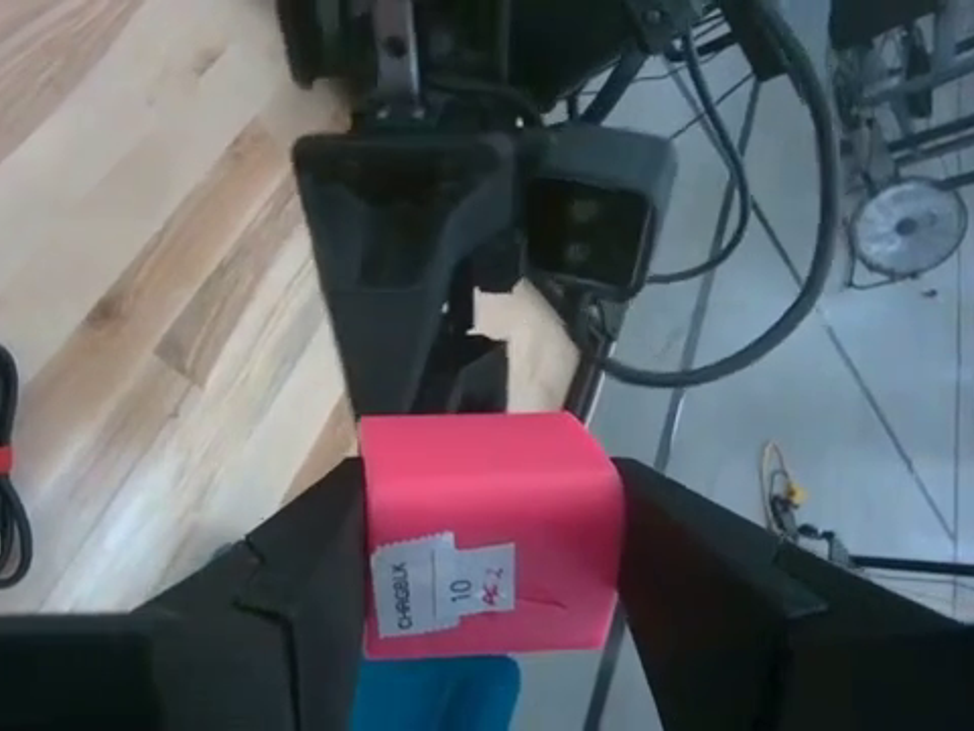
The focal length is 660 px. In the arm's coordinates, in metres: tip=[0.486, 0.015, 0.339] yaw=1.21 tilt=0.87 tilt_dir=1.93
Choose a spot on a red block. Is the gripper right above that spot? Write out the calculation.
Red block: at (488, 498)
Going straight down, the gripper lands at: (492, 484)
Offset right in the image ≈ -0.011 m
Offset up in the image ≈ -0.002 m
Image right, in the arm's axes = (cos(yaw), sin(yaw)) = (cos(1.21), sin(1.21)) = (0.353, 0.936)
Image up, in the arm's axes = (-sin(yaw), cos(yaw)) = (-0.936, 0.353)
Move = offset right · image right + offset up · image up = -0.011 · (0.353, 0.936) + (-0.002) · (-0.936, 0.353) = (-0.002, -0.011) m
Target = tip + move = (0.486, 0.015) + (-0.002, -0.011) = (0.484, 0.004) m
Distance to move = √((-0.002)² + (-0.011)²) = 0.011 m
Lined up (within 0.02 m)? 0.011 < 0.02, so yes
